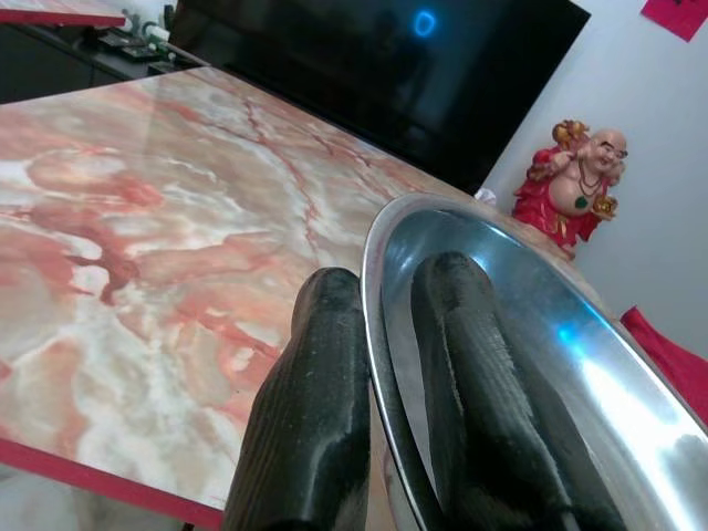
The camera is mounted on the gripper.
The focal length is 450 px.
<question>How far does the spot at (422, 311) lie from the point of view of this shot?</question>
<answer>around 9 centimetres</answer>
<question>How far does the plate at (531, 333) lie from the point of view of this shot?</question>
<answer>around 21 centimetres</answer>
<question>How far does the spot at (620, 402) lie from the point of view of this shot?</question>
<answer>around 20 centimetres</answer>
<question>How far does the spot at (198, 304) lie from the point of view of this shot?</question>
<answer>around 32 centimetres</answer>
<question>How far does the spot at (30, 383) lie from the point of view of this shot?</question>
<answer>around 22 centimetres</answer>
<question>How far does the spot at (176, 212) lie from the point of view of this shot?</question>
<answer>around 40 centimetres</answer>
